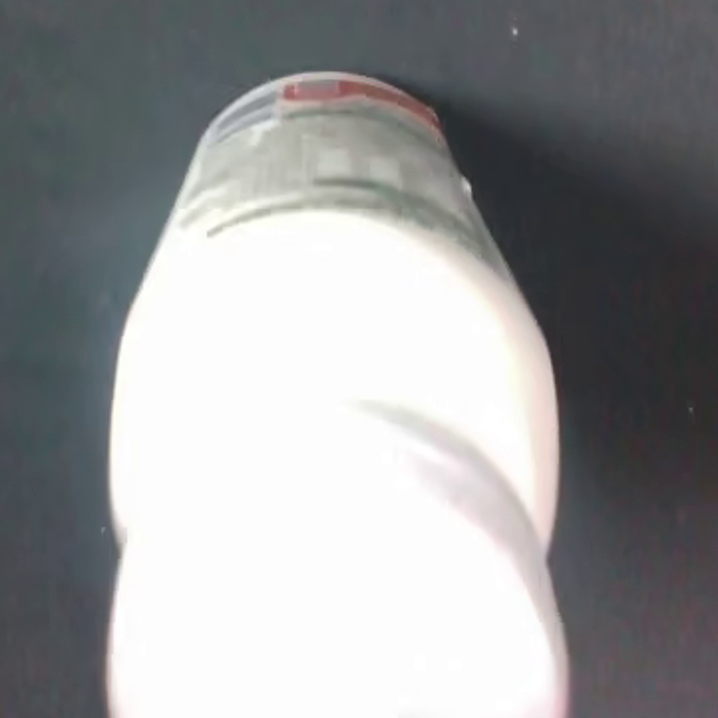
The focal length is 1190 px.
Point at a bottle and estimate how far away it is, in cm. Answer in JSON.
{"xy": [337, 440], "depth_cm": 11.1}
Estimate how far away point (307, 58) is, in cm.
24.0
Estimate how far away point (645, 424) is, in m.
0.255
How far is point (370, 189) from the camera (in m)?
0.149
